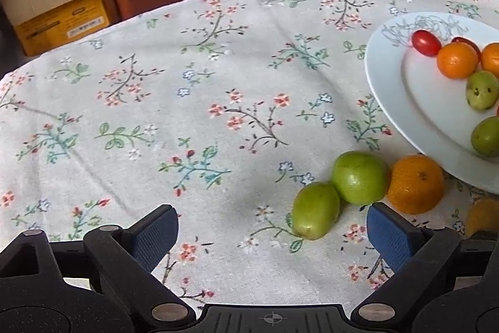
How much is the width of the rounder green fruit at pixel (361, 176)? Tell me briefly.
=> About 31 mm across.
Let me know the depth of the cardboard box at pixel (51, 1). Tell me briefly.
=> Approximately 353 mm.
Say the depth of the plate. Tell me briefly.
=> Roughly 238 mm.
